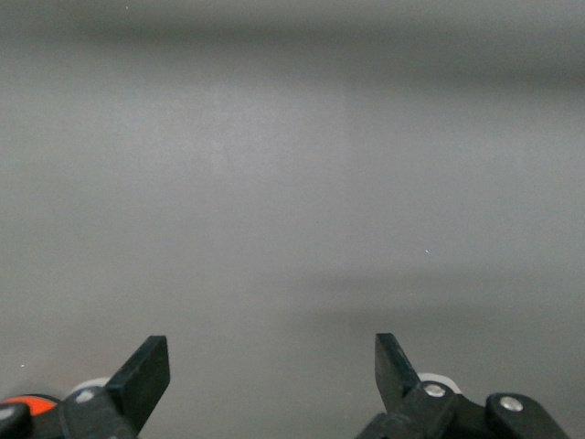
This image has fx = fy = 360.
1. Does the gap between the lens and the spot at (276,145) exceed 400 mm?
Yes
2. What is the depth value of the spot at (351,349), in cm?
The camera is separated from the spot at (351,349) by 61.0 cm.
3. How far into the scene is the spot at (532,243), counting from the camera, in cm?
Relative to the camera, the spot at (532,243) sits at a depth of 59.5 cm.
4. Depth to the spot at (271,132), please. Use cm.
The distance between the lens and the spot at (271,132) is 57.3 cm.
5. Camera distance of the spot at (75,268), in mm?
From the viewpoint of this photo, the spot at (75,268) is 593 mm away.
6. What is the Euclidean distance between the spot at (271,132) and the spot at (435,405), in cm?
The distance separating the spot at (271,132) and the spot at (435,405) is roughly 52.0 cm.
